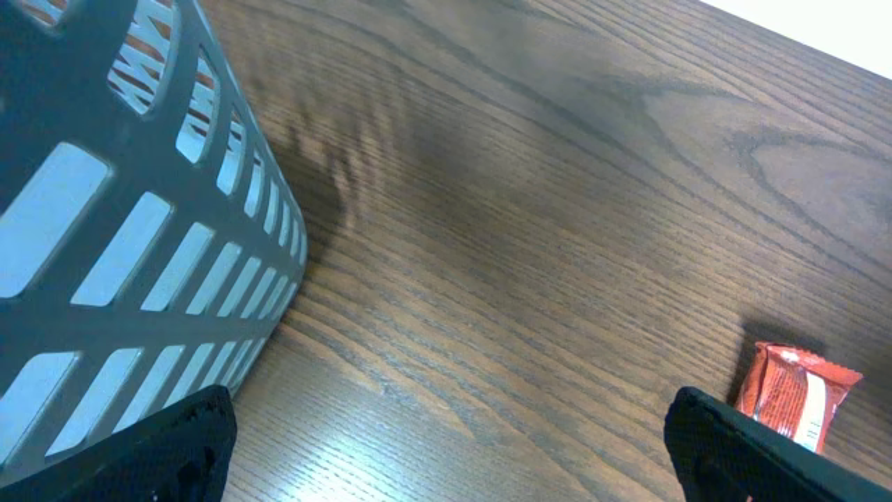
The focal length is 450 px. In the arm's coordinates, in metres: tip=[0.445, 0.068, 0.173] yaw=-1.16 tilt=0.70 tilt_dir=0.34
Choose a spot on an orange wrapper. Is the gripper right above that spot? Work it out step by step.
Orange wrapper: at (797, 385)
Spot straight below the gripper: (428, 382)
Gap right in the picture ≈ 0.201 m
Gap up in the picture ≈ 0.001 m
Picture right, in the arm's axes = (cos(yaw), sin(yaw)) = (cos(-1.16), sin(-1.16)) = (0.399, -0.917)
Picture up, in the arm's axes = (-sin(yaw), cos(yaw)) = (0.917, 0.399)
Move = gap right × picture right + gap up × picture up = 0.201 × (0.399, -0.917) + 0.001 × (0.917, 0.399) = (0.081, -0.184) m
New position = tip + move = (0.445, 0.068) + (0.081, -0.184) = (0.526, -0.116) m
Length of the move = √(0.081² + (-0.184)²) = 0.201 m
Lined up (within 0.02 m)? 0.201 ≥ 0.02, so no
